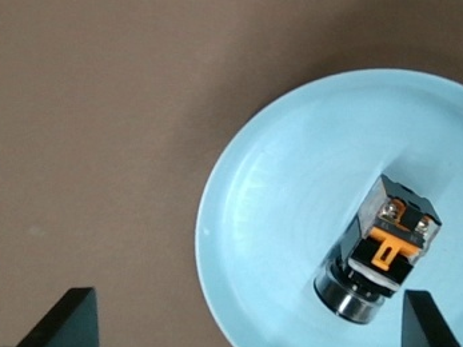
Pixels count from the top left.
Q: If the hand keeps moving straight where it points, how far until the fingertips are level with the blue plate at (266, 238)?
a. 697 millimetres
b. 108 millimetres
c. 374 millimetres
d. 201 millimetres
A: b
